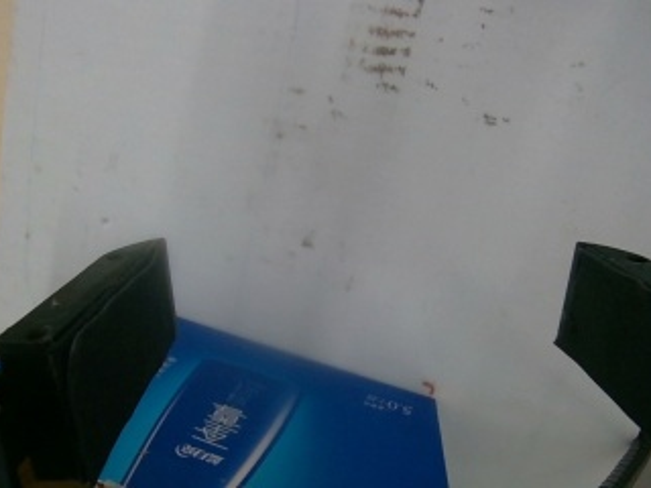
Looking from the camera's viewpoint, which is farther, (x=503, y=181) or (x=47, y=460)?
(x=503, y=181)

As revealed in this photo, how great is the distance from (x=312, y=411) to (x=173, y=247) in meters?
0.16

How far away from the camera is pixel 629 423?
300 mm

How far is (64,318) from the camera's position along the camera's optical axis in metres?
0.07

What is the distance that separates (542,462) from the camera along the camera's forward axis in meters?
0.31

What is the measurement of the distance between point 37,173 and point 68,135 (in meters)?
0.04

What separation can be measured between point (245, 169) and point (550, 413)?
0.27m

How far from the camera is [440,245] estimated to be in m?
0.30

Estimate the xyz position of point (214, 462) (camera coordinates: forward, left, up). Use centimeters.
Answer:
(20.1, 5.1, -10.0)

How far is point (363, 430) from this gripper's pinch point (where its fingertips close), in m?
0.17

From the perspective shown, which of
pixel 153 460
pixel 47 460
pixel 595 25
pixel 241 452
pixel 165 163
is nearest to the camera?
pixel 47 460

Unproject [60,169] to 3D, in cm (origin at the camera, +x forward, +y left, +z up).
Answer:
(32.8, 19.9, 5.6)

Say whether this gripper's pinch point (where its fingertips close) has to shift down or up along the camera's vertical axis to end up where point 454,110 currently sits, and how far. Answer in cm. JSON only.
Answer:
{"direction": "up", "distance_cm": 9.2}

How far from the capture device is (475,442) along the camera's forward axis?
1.039ft

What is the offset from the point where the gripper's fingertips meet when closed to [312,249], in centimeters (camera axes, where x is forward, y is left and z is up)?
(19.6, 1.8, 0.4)

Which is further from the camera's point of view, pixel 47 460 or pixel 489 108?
pixel 489 108

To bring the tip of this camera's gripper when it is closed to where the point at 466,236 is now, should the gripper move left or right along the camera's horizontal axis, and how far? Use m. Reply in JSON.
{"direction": "right", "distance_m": 0.084}

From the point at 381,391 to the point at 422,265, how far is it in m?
0.09

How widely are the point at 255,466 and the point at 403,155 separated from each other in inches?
7.92

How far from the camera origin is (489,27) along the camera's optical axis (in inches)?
10.60

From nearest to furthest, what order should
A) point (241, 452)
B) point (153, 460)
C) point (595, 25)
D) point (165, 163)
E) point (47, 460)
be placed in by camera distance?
point (47, 460) → point (153, 460) → point (241, 452) → point (595, 25) → point (165, 163)

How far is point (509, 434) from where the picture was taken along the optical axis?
1.024ft

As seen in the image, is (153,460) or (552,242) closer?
(153,460)

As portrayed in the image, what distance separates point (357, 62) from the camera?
28.4 cm

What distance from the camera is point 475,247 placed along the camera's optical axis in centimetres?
29.3

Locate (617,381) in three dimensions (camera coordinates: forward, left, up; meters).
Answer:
(0.080, -0.053, -0.025)

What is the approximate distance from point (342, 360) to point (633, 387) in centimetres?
25.5
